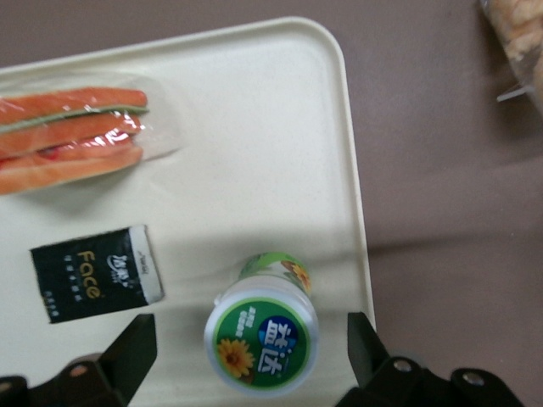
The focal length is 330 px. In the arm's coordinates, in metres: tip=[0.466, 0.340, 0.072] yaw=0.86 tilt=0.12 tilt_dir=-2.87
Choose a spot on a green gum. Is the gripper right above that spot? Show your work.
Green gum: at (261, 333)
Spot straight below the gripper: (254, 316)
Gap right in the picture ≈ 0.005 m
Gap up in the picture ≈ -0.005 m
Picture right, in the arm's axes = (cos(yaw), sin(yaw)) = (cos(0.86), sin(0.86)) = (0.652, 0.758)
Picture up, in the arm's axes = (-sin(yaw), cos(yaw)) = (-0.758, 0.652)
Move = gap right × picture right + gap up × picture up = 0.005 × (0.652, 0.758) + (-0.005) × (-0.758, 0.652) = (0.007, 0.001) m
New position = tip + move = (0.466, 0.340) + (0.007, 0.001) = (0.473, 0.341) m
Length of the move = √(0.007² + 0.001²) = 0.007 m
Lined up (within 0.02 m)? 0.007 < 0.02, so yes
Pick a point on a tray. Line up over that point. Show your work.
Tray: at (339, 127)
Spot straight below the gripper: (254, 316)
Gap right in the picture ≈ 0.048 m
Gap up in the picture ≈ 0.099 m
Picture right, in the arm's axes = (cos(yaw), sin(yaw)) = (cos(0.86), sin(0.86)) = (0.652, 0.758)
Picture up, in the arm's axes = (-sin(yaw), cos(yaw)) = (-0.758, 0.652)
Move = gap right × picture right + gap up × picture up = 0.048 × (0.652, 0.758) + 0.099 × (-0.758, 0.652) = (-0.044, 0.101) m
New position = tip + move = (0.466, 0.340) + (-0.044, 0.101) = (0.422, 0.441) m
Length of the move = √((-0.044)² + 0.101²) = 0.110 m
Lined up before the move (within 0.02 m)? 0.110 ≥ 0.02, so no
